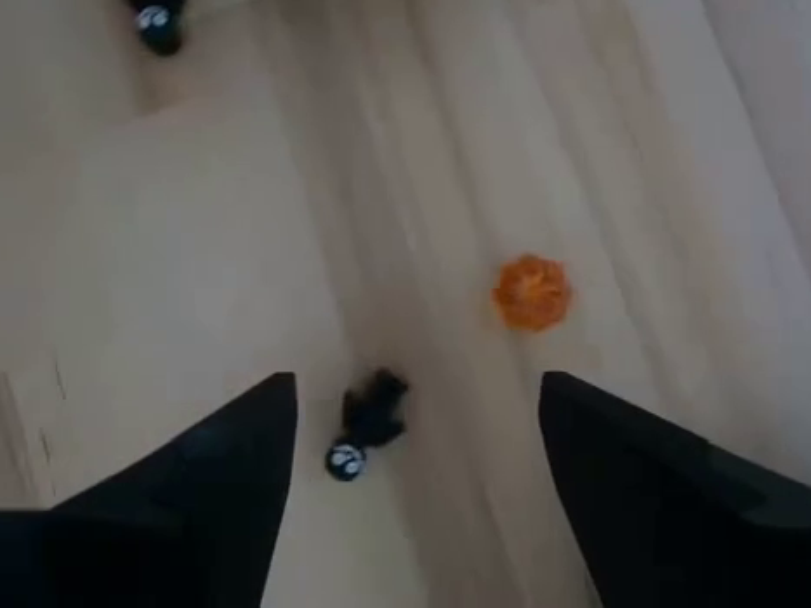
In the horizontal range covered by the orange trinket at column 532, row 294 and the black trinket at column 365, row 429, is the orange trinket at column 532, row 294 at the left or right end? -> Right
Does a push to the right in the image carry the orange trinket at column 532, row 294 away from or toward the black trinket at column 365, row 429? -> Away from
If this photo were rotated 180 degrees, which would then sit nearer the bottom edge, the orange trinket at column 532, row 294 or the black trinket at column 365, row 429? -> The orange trinket
